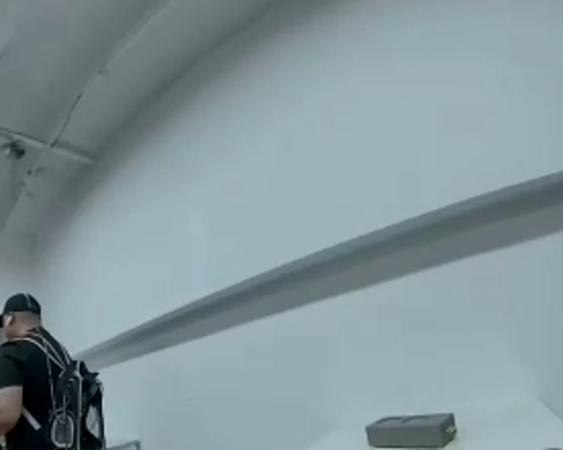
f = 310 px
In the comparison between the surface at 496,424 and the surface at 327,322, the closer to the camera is the surface at 496,424.
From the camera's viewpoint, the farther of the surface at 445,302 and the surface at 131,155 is the surface at 131,155.
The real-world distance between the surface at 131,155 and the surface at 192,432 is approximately 208 centimetres.
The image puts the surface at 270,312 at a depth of 149 centimetres.
